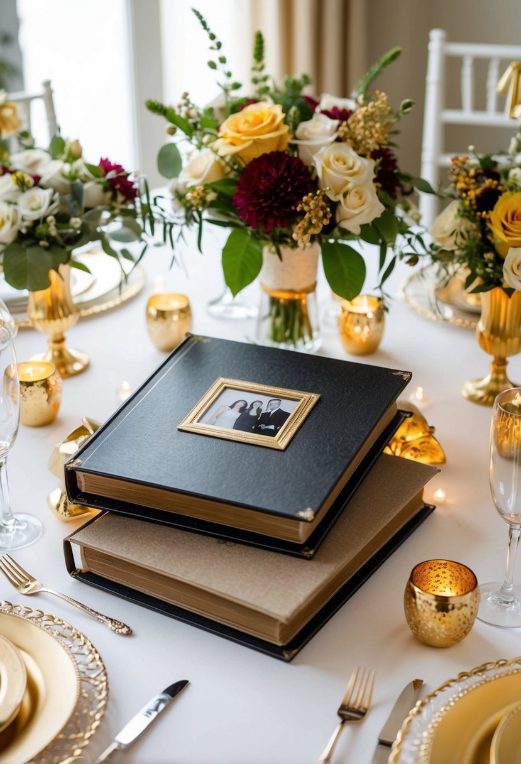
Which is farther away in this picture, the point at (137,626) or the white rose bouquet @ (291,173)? the white rose bouquet @ (291,173)
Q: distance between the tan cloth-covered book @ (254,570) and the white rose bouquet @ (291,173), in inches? around 18.5 in
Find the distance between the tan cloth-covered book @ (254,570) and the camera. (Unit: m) around 1.107 m
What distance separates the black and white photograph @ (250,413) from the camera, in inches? around 48.3 in
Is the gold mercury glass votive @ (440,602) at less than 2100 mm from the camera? yes
